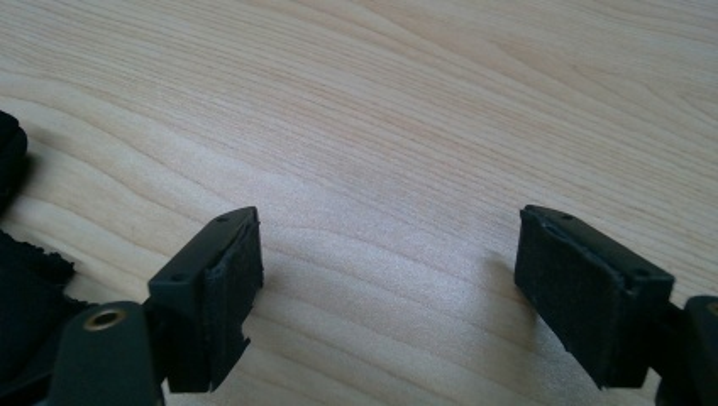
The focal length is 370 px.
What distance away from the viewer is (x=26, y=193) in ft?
0.389

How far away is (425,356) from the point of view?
3.76 inches

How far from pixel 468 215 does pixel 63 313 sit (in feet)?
0.351

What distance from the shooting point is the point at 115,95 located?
0.141 m

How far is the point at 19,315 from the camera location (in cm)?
7.5

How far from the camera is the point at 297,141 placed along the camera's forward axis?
13.0 centimetres

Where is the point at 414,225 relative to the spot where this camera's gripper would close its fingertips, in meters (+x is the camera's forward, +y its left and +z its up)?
(0.002, -0.008, -0.001)

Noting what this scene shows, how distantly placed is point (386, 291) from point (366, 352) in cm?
1.7

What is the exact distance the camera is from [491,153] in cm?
12.8

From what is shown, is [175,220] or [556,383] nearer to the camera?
[556,383]

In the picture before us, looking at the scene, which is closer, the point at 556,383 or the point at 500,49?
the point at 556,383

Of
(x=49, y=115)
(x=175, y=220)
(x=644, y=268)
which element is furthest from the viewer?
(x=49, y=115)

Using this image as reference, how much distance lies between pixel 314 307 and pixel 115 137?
0.095 metres

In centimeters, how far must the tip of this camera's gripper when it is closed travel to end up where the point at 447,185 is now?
2.6

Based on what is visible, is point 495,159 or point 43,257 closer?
point 43,257

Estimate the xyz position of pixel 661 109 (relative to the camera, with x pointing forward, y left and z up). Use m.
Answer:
(0.139, -0.115, 0.036)

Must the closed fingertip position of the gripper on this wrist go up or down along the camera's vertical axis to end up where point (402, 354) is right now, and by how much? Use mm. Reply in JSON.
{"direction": "down", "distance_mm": 33}

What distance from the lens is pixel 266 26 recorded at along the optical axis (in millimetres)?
162

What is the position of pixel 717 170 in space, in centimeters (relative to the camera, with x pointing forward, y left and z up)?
(12.5, -12.3, 1.1)

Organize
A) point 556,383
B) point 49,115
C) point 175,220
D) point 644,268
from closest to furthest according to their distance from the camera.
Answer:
point 644,268 → point 556,383 → point 175,220 → point 49,115

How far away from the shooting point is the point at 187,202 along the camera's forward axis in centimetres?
11.8

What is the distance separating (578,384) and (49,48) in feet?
0.738

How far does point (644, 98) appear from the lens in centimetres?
14.2

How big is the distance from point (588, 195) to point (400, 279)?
70mm

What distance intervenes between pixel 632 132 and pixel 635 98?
0.019 meters

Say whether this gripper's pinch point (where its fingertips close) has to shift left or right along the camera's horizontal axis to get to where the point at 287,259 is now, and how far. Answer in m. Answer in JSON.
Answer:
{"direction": "left", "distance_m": 0.030}

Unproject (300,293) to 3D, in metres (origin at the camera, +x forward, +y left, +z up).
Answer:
(0.103, 0.016, -0.026)
